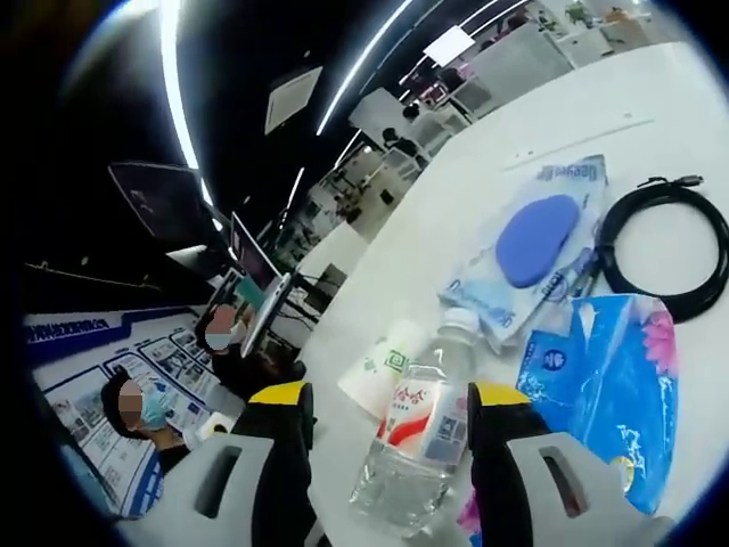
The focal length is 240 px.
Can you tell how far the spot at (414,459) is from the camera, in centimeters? 11.1 centimeters
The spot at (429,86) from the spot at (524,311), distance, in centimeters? 389.6 centimeters
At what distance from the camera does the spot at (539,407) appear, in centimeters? 9.5 centimeters
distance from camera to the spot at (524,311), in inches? 6.4 inches
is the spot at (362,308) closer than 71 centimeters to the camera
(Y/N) Y
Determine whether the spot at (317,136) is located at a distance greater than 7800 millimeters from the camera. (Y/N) N
